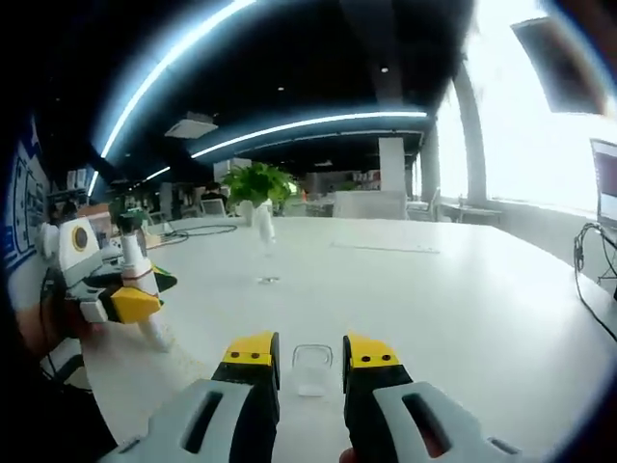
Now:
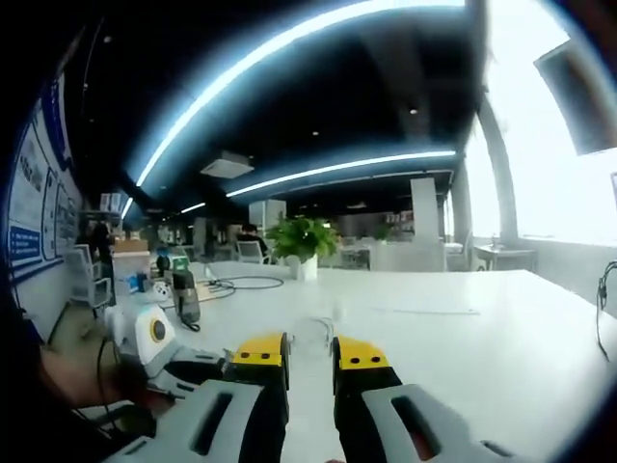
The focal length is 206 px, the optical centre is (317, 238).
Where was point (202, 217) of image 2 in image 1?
[168, 182]
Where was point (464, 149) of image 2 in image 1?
[436, 111]
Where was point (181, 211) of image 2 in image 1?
[147, 178]
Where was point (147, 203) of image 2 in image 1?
[112, 174]
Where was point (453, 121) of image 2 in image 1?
[426, 83]
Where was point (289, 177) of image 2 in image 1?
[254, 134]
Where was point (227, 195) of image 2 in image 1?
[191, 156]
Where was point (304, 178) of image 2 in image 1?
[269, 135]
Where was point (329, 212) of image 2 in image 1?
[295, 170]
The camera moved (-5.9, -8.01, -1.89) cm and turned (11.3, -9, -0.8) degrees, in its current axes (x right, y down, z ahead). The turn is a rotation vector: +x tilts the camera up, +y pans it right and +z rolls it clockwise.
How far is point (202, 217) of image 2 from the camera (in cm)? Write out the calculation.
In image 1: (168, 182)
Lens distortion: too large to triangulate
Estimated depth ≈ 497.2 cm
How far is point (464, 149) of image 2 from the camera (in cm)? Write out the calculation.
In image 1: (436, 111)
Lens distortion: too large to triangulate
Estimated depth ≈ 302.4 cm
